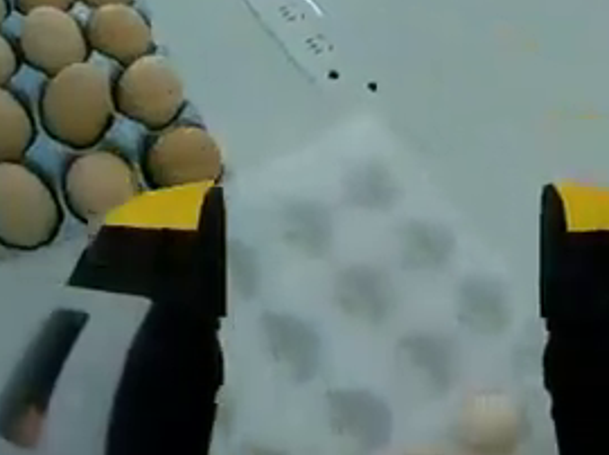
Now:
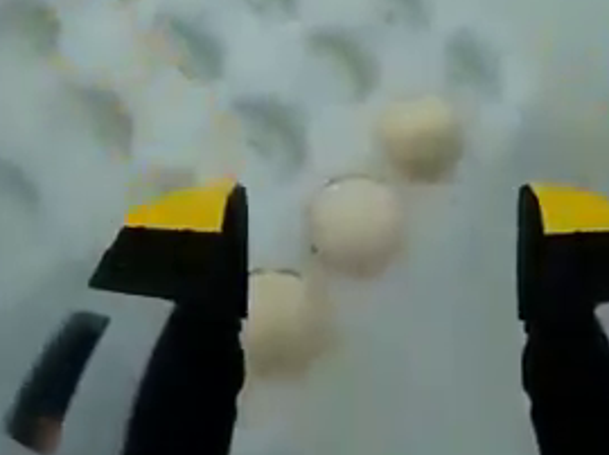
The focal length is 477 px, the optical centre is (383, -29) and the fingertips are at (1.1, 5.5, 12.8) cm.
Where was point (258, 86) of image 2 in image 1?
[350, 383]
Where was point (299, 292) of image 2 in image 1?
out of view
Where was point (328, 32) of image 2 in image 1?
[415, 337]
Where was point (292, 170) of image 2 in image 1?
[373, 449]
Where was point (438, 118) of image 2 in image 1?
[508, 409]
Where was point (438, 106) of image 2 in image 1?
[508, 399]
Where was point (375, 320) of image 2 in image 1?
out of view
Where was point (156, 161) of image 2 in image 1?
[249, 437]
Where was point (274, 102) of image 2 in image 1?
[363, 396]
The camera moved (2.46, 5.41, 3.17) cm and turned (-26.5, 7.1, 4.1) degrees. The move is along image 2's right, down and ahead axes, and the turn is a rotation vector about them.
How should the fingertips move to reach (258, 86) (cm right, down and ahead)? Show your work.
Match in image 1: (350, 383)
Lens distortion: too large to triangulate
Estimated depth ~ 19.7 cm
Right of the camera ~ -5.4 cm
Down from the camera ~ 5.0 cm
From the fingertips = (right, down, depth) - fingertips = (-5.4, 5.0, 19.7) - (1.1, 5.5, 12.8) = (-6.5, -0.5, 6.9) cm
Between the fingers? no
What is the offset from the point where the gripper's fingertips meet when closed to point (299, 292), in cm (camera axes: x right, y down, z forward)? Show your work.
Match in image 1: out of view, so can't triangulate
Estimated depth ~ 14.7 cm
Right of the camera ~ -3.1 cm
Down from the camera ~ 12.1 cm
From the fingertips = (right, down, depth) - fingertips = (-3.1, 12.1, 14.7) - (1.1, 5.5, 12.8) = (-4.2, 6.6, 1.9) cm
Between the fingers? no
